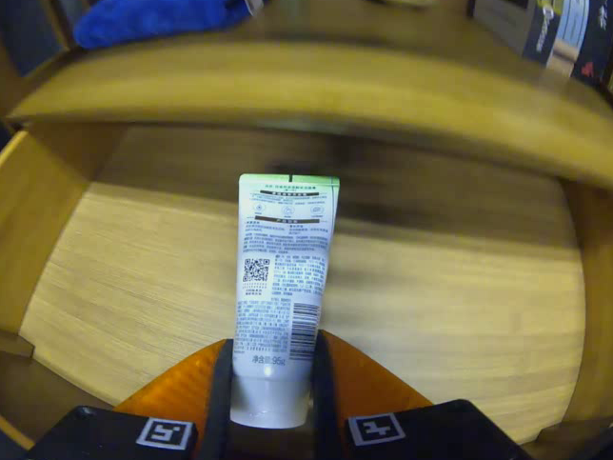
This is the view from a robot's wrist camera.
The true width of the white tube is 4 cm.
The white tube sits 13 cm from the camera.
